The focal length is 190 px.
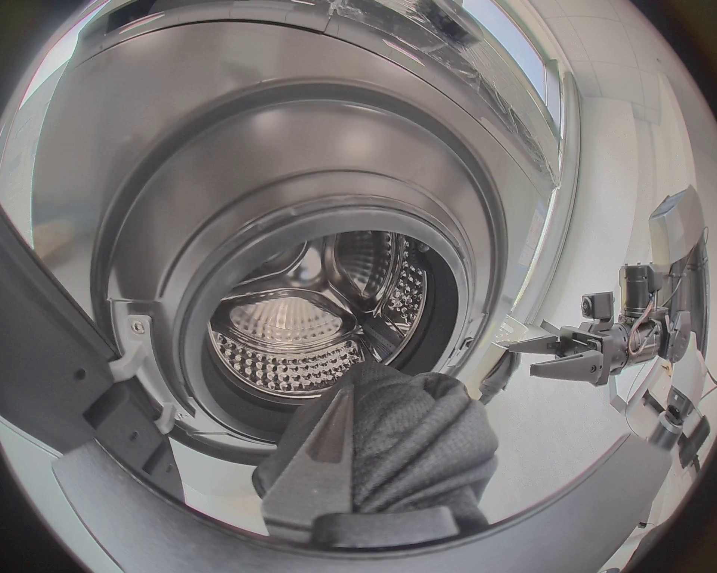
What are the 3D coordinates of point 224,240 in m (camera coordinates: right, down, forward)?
(-0.078, -0.027, 0.098)

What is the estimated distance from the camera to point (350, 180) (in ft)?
0.38

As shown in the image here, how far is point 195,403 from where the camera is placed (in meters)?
0.13

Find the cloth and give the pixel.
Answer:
(418, 441)

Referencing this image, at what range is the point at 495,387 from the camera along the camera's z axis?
499 millimetres

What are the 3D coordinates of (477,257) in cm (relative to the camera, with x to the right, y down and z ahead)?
(13.8, -3.3, 20.1)

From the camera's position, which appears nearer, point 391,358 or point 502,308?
point 502,308

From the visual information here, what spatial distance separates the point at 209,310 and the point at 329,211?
4.02 inches

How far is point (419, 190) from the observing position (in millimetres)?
137

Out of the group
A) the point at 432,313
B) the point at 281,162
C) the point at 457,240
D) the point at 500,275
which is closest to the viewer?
the point at 281,162

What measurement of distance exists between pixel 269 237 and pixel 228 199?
3.3 cm

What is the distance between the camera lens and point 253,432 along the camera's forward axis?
18.3 centimetres

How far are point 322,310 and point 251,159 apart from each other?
0.44 metres

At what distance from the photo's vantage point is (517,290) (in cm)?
27.8

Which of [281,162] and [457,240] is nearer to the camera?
[281,162]

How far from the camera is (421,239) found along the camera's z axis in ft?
0.50

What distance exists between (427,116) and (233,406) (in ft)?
1.07

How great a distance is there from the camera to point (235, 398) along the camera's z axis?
19.1 cm
